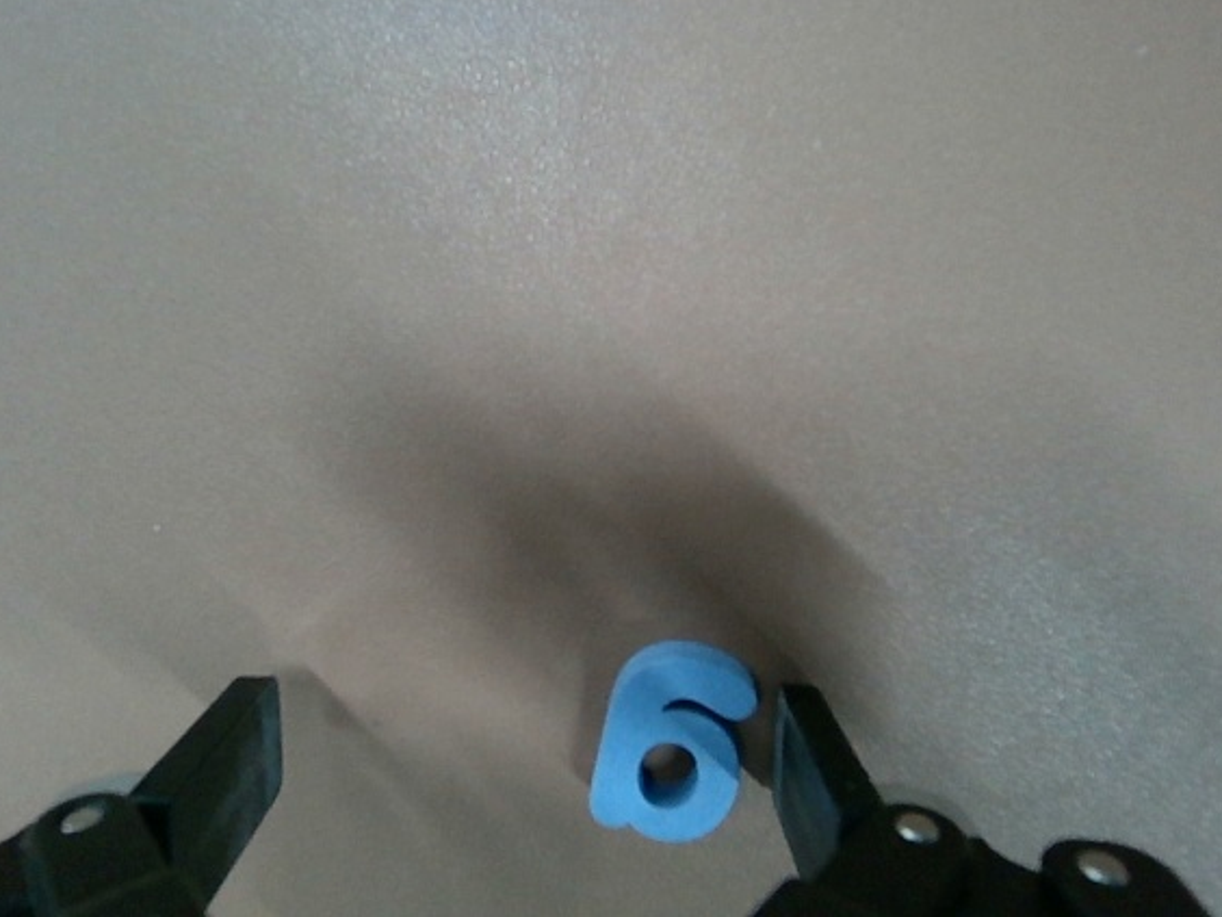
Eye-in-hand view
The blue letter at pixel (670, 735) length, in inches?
Around 1.4 in
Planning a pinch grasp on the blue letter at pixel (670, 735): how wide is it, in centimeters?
Around 2.4 cm
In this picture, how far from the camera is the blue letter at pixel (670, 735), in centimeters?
Around 14.1 cm
